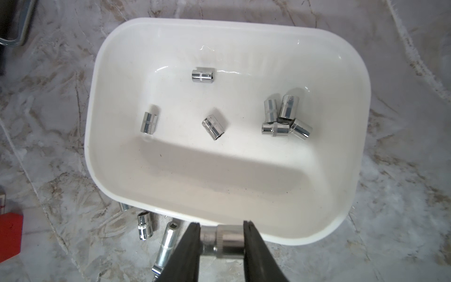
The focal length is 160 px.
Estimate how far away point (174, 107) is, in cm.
21.1
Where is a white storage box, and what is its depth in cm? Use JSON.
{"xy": [341, 214], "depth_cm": 12.4}
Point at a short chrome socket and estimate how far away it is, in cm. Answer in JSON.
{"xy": [229, 240], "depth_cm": 7.8}
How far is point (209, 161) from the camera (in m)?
0.204
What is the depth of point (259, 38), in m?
0.137
